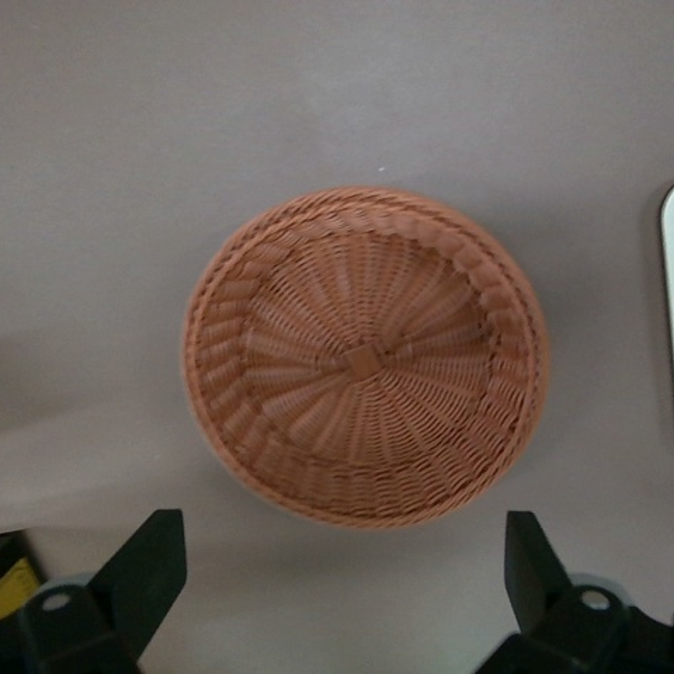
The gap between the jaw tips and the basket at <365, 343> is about 313 millimetres.
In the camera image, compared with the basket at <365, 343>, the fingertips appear lower.
